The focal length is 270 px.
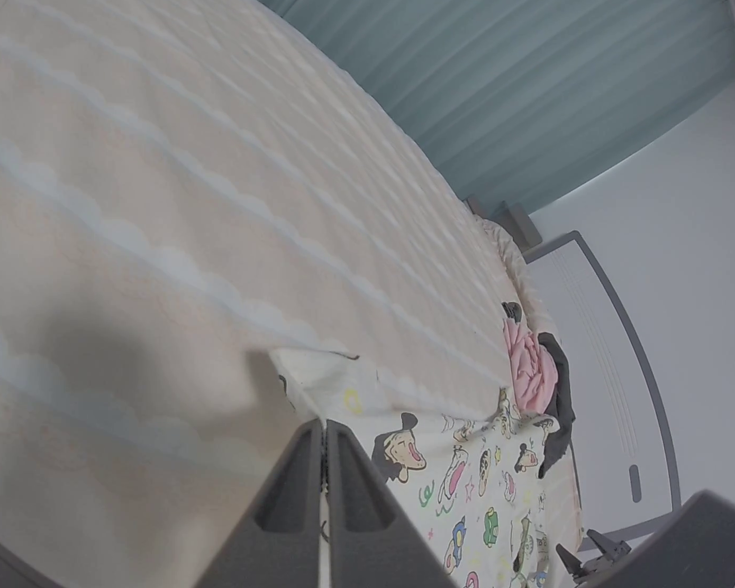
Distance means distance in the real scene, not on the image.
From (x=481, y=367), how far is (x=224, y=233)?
404 mm

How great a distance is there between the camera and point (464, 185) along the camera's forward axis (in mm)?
1483

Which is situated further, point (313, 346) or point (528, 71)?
point (528, 71)

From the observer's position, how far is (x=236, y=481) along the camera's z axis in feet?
0.320

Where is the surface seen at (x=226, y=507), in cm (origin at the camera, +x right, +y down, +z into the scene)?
(-5.5, 9.1, 8.8)

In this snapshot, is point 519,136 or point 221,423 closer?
point 221,423

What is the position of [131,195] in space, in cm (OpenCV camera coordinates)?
(-12.3, -5.2, 10.7)

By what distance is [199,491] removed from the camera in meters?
0.084

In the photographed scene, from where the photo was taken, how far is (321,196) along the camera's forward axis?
0.846 ft

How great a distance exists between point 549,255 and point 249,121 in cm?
170.9

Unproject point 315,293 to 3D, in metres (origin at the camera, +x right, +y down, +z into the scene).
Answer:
(-0.037, 0.000, 0.191)

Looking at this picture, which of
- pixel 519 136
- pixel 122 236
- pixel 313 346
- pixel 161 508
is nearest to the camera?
pixel 161 508

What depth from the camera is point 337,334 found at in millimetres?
193

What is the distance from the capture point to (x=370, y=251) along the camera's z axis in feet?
0.930

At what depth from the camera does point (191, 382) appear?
103 millimetres

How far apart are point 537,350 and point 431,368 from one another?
18.65 inches

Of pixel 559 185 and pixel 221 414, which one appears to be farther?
pixel 559 185

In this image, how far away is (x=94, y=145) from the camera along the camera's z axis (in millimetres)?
94

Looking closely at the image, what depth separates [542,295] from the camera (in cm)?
140.6

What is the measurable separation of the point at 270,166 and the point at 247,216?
72mm

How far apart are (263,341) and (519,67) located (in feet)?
4.925

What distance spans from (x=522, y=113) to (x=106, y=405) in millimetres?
1641

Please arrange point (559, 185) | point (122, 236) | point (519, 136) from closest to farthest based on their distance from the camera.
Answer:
point (122, 236)
point (519, 136)
point (559, 185)
